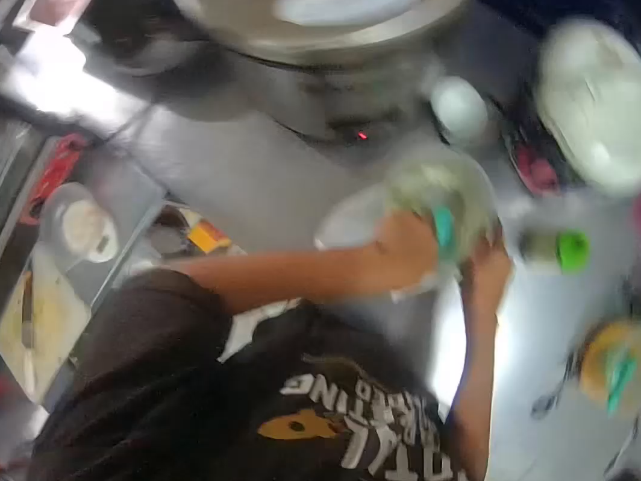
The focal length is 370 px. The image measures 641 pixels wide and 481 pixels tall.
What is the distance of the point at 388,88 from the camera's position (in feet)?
1.53

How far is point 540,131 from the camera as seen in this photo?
44.7cm

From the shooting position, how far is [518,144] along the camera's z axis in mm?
545

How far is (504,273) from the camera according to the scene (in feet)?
1.48

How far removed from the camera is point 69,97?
2.194 ft

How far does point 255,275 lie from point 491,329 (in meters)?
0.31

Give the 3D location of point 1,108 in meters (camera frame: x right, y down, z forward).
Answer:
(-0.624, -0.247, 0.499)

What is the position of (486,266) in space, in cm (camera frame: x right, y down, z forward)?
(21.7, 3.8, 45.0)

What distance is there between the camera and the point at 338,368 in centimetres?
36.6

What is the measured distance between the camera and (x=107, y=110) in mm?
693

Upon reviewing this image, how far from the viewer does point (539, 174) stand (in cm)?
52.5

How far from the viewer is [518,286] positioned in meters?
0.62

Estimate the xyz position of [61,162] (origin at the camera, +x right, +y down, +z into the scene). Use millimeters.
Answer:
(-544, -155, 633)
